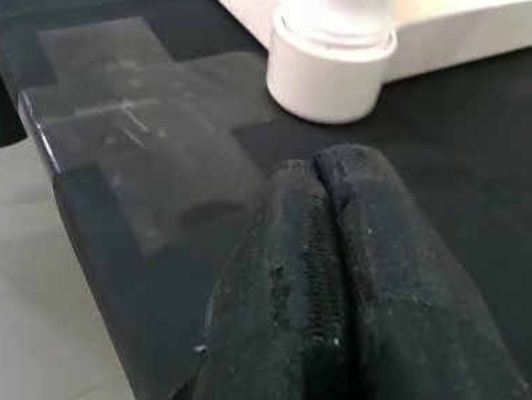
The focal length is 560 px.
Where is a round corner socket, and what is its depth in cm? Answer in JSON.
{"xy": [328, 84], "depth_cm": 24.2}
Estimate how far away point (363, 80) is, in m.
0.243
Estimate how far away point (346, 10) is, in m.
0.233
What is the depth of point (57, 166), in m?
0.210
